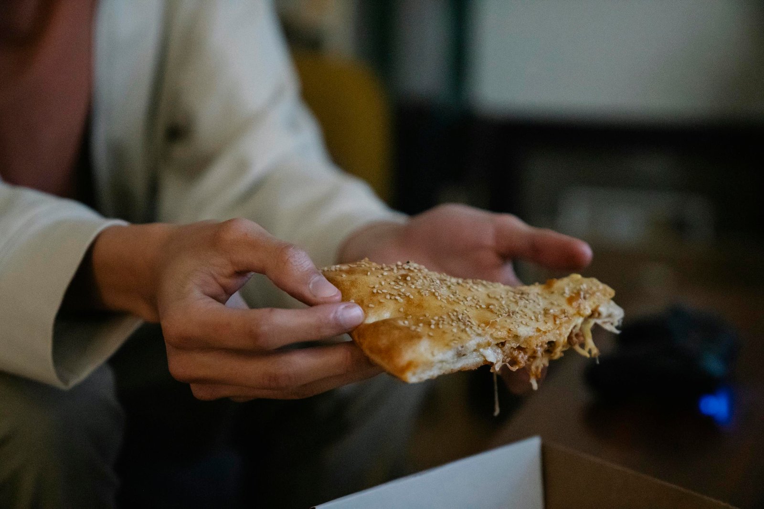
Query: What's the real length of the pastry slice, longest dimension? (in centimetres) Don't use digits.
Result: fourteen centimetres
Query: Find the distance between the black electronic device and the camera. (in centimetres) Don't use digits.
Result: fifty-nine centimetres
